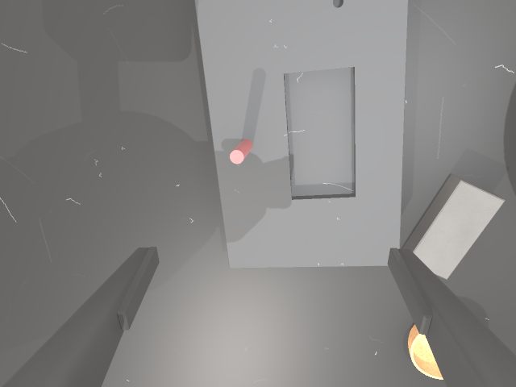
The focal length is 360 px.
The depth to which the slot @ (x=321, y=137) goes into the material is 0.8 centimeters.
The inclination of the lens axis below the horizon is 70°.
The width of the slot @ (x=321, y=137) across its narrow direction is 4.3 centimeters.
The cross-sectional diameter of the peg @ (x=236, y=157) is 0.8 centimeters.
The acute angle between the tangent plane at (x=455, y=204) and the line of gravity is 90°.
